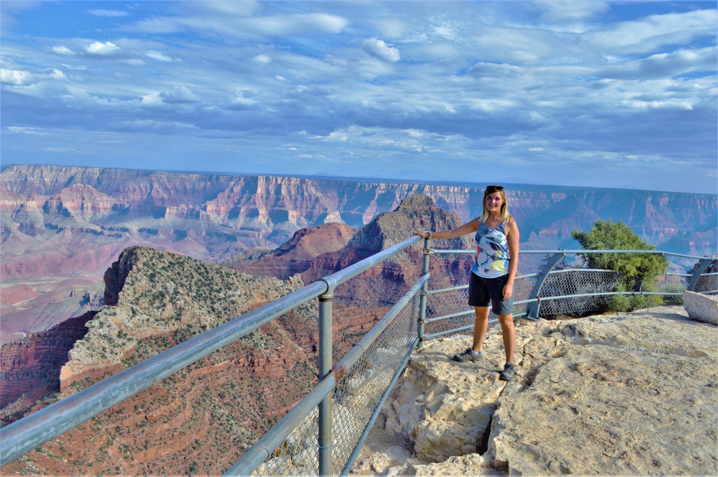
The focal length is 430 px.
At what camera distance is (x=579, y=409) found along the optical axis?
3387mm

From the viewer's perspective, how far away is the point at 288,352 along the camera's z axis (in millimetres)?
34969

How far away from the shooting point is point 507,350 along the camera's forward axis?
4.25 m

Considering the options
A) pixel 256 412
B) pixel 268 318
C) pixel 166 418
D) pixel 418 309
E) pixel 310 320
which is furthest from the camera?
pixel 310 320

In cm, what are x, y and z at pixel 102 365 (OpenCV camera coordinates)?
(-1538, 759, 2550)

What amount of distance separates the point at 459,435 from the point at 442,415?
26 cm

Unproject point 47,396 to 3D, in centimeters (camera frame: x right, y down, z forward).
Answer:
(-1748, 885, 2386)

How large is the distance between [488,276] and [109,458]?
2240 centimetres

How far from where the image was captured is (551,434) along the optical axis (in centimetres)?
309

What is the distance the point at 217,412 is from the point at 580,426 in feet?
90.1

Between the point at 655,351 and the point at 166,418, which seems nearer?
the point at 655,351

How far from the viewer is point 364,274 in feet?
236

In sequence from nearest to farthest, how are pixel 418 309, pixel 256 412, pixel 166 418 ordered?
pixel 418 309, pixel 166 418, pixel 256 412

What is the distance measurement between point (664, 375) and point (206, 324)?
103ft

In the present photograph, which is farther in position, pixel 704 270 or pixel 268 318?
pixel 704 270

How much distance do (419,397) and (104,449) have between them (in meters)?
21.8

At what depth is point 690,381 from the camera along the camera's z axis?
3.82 meters

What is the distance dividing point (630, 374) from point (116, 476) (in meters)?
22.1

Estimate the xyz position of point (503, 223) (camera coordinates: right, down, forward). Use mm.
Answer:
(1389, -146, 4078)

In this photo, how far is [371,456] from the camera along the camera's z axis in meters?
3.68

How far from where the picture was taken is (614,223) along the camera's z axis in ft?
57.4

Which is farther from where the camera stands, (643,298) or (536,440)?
(643,298)

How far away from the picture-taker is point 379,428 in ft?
14.5
